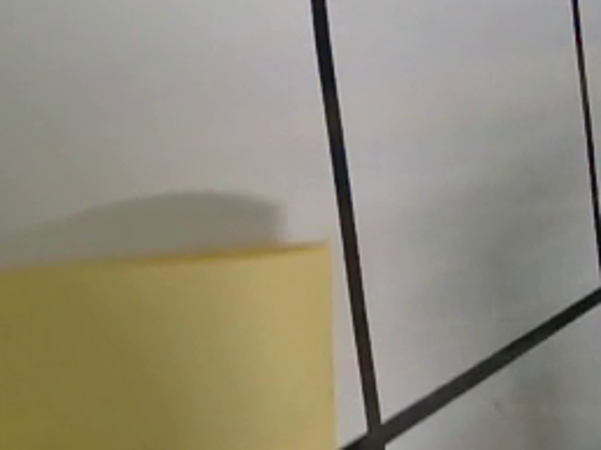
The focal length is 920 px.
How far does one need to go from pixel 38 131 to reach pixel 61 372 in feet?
0.090

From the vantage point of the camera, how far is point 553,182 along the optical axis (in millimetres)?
205

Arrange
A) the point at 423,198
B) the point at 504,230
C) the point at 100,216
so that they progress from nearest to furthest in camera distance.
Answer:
the point at 100,216, the point at 423,198, the point at 504,230

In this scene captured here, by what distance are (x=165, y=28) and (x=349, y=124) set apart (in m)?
0.040

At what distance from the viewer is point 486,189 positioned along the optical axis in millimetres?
181

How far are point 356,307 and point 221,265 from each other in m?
0.032

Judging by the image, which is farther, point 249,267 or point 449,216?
point 449,216

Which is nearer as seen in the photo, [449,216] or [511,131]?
[449,216]

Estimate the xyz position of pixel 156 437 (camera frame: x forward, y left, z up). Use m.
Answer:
(0.115, 0.018, -0.027)

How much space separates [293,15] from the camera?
136mm

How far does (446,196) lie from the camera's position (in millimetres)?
169

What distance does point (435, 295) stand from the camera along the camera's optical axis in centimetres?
16.5

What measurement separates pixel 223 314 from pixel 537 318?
0.095 metres

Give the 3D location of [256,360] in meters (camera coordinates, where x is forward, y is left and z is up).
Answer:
(0.129, 0.006, -0.019)

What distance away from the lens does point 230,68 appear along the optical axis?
4.94 inches

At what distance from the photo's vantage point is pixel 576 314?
0.213m

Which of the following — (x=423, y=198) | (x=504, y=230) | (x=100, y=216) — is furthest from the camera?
(x=504, y=230)

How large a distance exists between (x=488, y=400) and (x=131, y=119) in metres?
0.100

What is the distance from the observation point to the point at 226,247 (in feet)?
0.406

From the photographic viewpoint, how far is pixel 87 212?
106mm

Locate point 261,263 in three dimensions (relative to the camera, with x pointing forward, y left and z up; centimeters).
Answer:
(12.7, 0.5, -0.5)

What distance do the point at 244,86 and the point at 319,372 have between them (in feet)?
0.146

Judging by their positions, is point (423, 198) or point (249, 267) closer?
point (249, 267)
